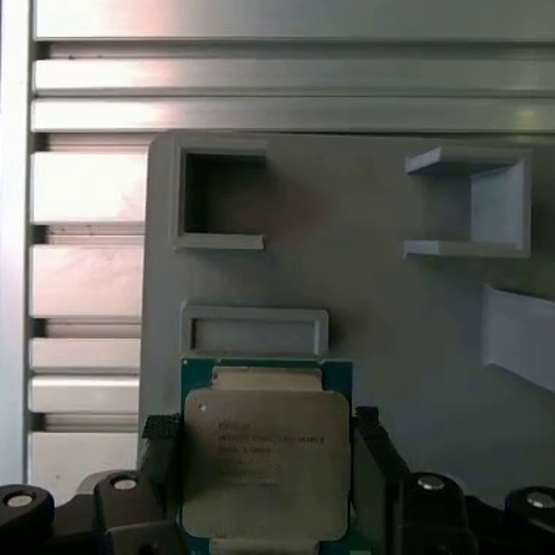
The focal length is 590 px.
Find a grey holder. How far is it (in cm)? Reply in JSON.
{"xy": [492, 175], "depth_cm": 22.3}
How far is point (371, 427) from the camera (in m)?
0.148
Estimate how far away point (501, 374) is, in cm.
24.0
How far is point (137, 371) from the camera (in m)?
0.248
